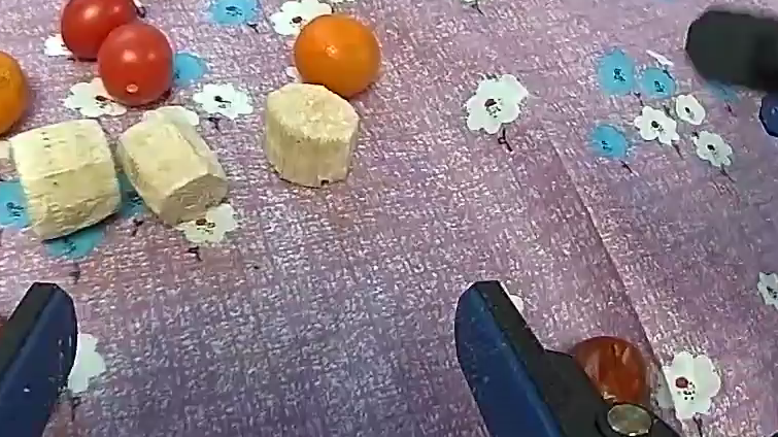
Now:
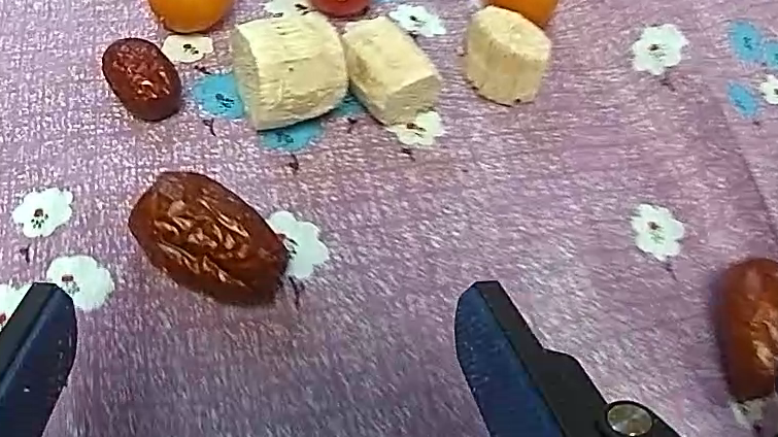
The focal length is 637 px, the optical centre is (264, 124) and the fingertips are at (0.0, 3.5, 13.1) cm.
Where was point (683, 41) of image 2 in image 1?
[524, 92]
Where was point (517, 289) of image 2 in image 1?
[310, 392]
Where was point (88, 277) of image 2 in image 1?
out of view
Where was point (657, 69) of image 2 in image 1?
[493, 127]
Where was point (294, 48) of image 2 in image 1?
[57, 162]
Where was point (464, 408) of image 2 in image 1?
out of view
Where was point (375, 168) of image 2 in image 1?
[158, 272]
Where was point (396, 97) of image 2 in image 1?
[170, 200]
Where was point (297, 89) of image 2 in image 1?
[64, 202]
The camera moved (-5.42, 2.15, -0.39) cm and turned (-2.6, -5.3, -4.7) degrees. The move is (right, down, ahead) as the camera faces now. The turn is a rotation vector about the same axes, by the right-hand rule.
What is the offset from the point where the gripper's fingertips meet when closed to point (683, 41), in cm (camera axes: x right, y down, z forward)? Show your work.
Same point in image 1: (524, 92)
Lens distortion: too large to triangulate
Depth by eye: about 22.1 cm
Right of the camera: about 17.4 cm
Down from the camera: about -3.4 cm
From the fingertips = (right, down, depth) - fingertips = (17.4, -3.4, 22.1) - (0.0, 3.5, 13.1) = (17.4, -6.9, 9.0) cm
Between the fingers? no
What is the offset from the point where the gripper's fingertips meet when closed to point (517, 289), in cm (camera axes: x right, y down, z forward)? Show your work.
Same point in image 1: (310, 392)
Lens distortion: too large to triangulate
Depth by eye: about 17.8 cm
Right of the camera: about 7.7 cm
Down from the camera: about 5.0 cm
From the fingertips = (right, down, depth) - fingertips = (7.7, 5.0, 17.8) - (0.0, 3.5, 13.1) = (7.7, 1.5, 4.7) cm
Between the fingers? no
